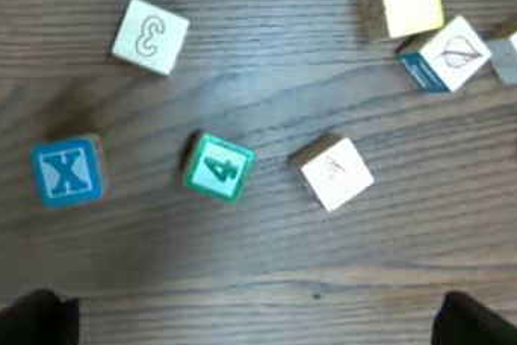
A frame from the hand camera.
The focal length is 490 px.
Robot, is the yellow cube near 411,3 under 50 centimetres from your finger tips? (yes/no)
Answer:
yes
